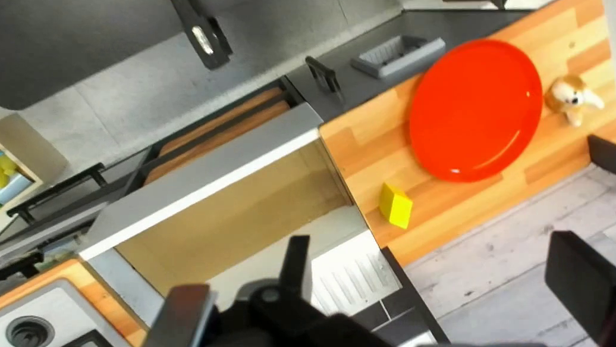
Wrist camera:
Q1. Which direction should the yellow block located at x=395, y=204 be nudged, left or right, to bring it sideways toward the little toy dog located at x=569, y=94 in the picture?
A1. right

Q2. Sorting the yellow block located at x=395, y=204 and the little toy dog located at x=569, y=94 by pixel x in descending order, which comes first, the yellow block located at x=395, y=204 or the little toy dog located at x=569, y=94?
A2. the little toy dog

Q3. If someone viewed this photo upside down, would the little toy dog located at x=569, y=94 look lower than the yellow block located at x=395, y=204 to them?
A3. yes

